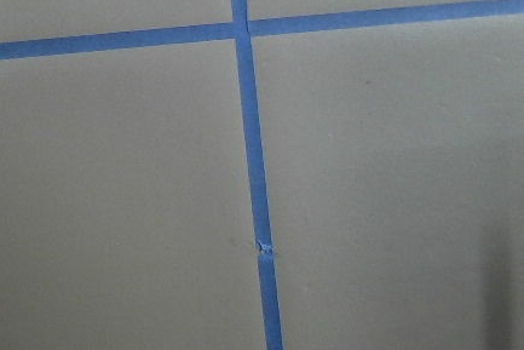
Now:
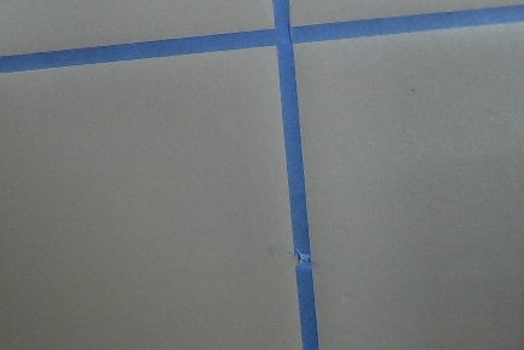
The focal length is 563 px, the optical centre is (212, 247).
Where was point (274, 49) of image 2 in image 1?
[232, 41]
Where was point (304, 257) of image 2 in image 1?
[265, 247]
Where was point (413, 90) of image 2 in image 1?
[368, 82]
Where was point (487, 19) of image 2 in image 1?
[436, 15]
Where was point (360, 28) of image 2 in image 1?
[315, 22]
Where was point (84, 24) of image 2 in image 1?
[41, 16]
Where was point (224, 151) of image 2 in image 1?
[184, 143]
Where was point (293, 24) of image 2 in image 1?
[250, 18]
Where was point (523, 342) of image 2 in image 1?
[480, 328]
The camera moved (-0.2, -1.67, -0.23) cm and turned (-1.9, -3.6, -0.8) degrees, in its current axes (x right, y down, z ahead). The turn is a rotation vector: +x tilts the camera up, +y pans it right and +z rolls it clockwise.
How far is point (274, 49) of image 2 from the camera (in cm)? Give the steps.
In image 1: (232, 41)
Lens distortion: small
Without the rotation = (232, 41) rotated by (1.9, 3.6, 0.8) degrees = (271, 19)
Parallax in y = 19 - 49 = -30 px
Pixels from centre = 19 - 247 = -228 px
Depth = (focal length * move down - pixels from centre * move ahead) / parallax = (563 * (-1.67) - (-228) * (-0.23)) / (-30) = (-940.21 - 52.44) / (-30) = -992.65 / (-30) = 33.1 cm
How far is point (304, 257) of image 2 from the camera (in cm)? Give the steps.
In image 1: (265, 247)
Lens distortion: small
Without the rotation = (265, 247) rotated by (1.9, 3.6, 0.8) degrees = (301, 229)
Parallax in y = 229 - 257 = -28 px
Pixels from centre = 229 - 247 = -18 px
Depth = (focal length * move down - pixels from centre * move ahead) / parallax = (563 * (-1.67) - (-18) * (-0.23)) / (-28) = (-940.21 - 4.14) / (-28) = -944.35 / (-28) = 33.7 cm
